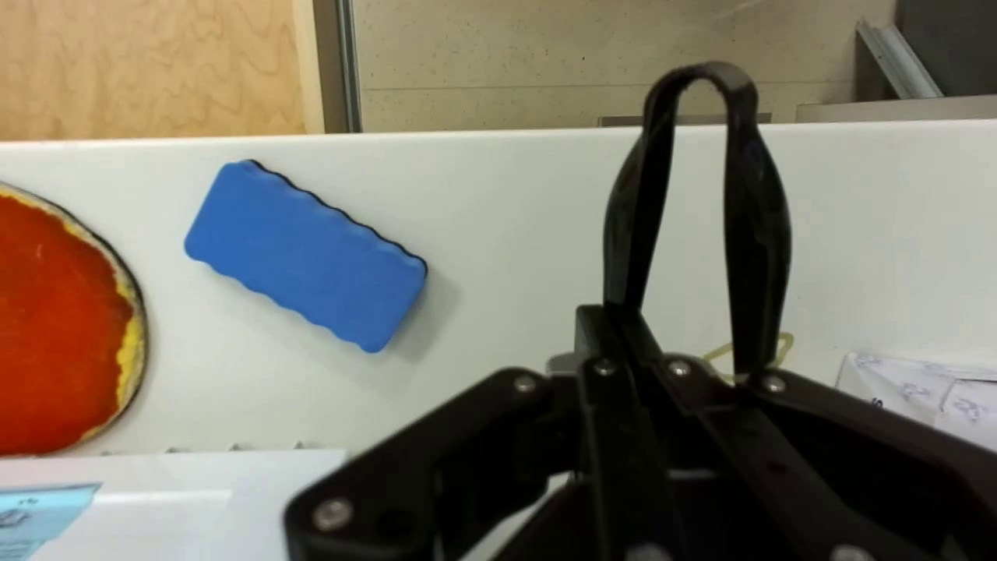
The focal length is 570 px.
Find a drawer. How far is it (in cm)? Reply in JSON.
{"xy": [156, 69], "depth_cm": 41.7}
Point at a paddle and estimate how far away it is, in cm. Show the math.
Position in the image: (58, 327)
Endpoints: (74, 218), (74, 445)
Span in the image = 445 − 218 = 227 px
Physical span ≈ 12.4 cm
Depth = focal length × physical span / span in the image = 570 × 12.4 / 227 = 31.1 cm
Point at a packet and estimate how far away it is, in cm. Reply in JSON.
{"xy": [903, 381], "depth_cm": 29.6}
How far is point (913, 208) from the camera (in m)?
0.298
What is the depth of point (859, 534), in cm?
7.3
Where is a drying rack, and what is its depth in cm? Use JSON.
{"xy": [225, 523], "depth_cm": 23.2}
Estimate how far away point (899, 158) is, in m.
0.291
